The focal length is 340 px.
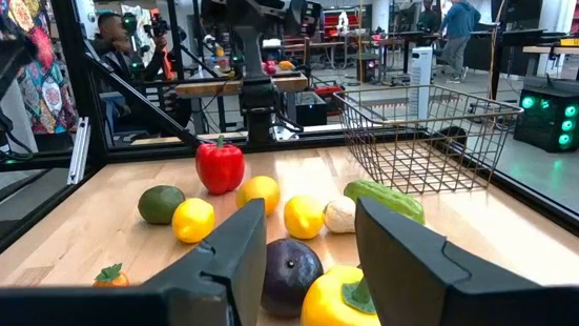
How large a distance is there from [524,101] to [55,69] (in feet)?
14.007

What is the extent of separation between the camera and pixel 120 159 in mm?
796

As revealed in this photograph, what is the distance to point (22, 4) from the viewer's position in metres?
2.751

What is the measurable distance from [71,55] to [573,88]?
350.8 cm

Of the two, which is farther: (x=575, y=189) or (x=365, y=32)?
(x=365, y=32)

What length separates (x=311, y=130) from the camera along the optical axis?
2.827ft

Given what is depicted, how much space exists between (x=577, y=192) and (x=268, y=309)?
2.697m

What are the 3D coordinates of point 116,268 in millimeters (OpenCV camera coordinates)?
(-177, 108, 344)

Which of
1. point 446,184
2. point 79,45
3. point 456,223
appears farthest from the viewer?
point 79,45

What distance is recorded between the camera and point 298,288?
29.6 centimetres

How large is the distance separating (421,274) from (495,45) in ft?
12.820

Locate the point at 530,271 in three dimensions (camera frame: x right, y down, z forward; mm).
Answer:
(242, 110, 353)

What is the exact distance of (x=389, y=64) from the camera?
4.777 m

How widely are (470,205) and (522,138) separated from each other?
3.241 m

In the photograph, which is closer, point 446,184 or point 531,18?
point 446,184

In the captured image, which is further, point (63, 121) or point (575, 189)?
point (63, 121)

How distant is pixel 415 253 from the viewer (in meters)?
0.071

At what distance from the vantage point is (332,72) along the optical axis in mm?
4518

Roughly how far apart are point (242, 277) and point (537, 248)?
434 millimetres

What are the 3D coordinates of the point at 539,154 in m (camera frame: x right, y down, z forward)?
(2.084, -0.075, 2.909)

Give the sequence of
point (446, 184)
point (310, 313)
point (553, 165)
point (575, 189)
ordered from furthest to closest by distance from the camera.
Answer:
point (553, 165)
point (575, 189)
point (446, 184)
point (310, 313)

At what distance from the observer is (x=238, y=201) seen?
0.488m

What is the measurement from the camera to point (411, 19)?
15.123ft
